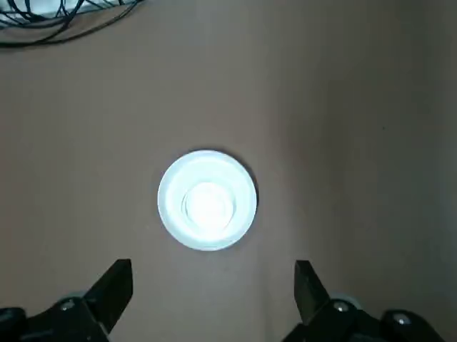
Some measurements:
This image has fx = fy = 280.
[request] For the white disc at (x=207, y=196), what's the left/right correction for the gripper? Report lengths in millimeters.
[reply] 40 mm left
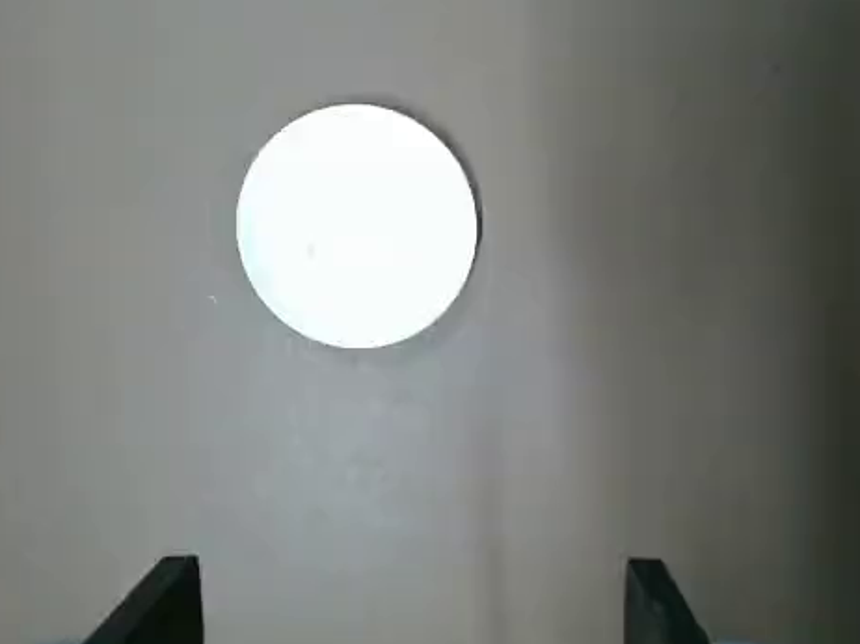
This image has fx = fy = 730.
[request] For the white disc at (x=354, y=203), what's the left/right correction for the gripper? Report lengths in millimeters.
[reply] 78 mm left
